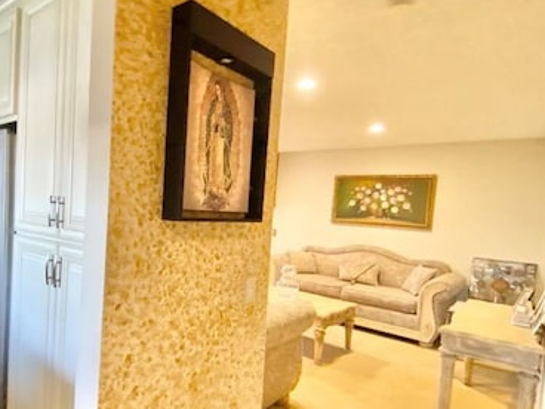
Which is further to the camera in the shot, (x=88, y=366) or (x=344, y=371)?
(x=344, y=371)

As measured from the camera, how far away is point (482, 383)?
12.1 ft

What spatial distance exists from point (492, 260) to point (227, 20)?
4785 millimetres

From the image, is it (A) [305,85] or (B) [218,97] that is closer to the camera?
(B) [218,97]

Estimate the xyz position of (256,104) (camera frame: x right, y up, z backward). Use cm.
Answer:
(-8, 41, -171)

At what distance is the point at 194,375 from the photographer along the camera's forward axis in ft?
4.77

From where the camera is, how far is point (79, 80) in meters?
1.50

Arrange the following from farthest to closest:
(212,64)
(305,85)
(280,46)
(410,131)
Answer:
(410,131), (305,85), (280,46), (212,64)

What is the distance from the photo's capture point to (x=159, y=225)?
1.30 metres

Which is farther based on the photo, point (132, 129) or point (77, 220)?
point (77, 220)

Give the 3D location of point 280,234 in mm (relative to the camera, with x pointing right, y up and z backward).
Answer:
(66, -527, -6772)

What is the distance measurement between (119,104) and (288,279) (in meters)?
3.46

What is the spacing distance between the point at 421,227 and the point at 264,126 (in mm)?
4412

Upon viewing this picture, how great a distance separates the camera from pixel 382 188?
592 centimetres

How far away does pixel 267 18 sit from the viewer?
1.78 metres

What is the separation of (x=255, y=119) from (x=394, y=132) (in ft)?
11.8

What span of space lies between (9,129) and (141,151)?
1103mm

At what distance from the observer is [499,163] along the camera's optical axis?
5.30 metres

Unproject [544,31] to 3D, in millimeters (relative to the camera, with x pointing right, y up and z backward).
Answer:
(1325, 860, -2391)

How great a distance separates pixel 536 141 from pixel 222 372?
489cm

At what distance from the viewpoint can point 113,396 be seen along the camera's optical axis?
45.3 inches

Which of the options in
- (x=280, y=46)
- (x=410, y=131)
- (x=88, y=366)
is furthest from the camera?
(x=410, y=131)

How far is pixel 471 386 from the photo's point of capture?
361 centimetres
